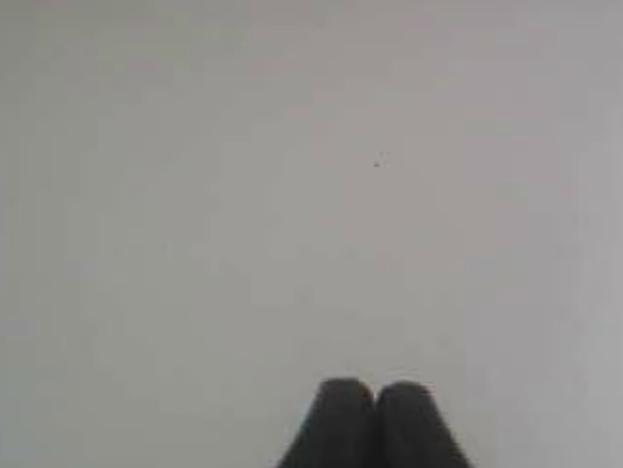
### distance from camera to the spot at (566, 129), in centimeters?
Estimated at 49.2 centimeters.

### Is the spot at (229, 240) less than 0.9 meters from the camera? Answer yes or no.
Yes

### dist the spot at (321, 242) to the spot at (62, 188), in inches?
approx 4.8 inches

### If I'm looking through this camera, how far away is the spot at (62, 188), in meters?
I'd say 0.437 meters.

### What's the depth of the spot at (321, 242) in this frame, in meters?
0.408 meters, roughly.

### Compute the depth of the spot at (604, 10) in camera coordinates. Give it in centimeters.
61.9 centimeters.

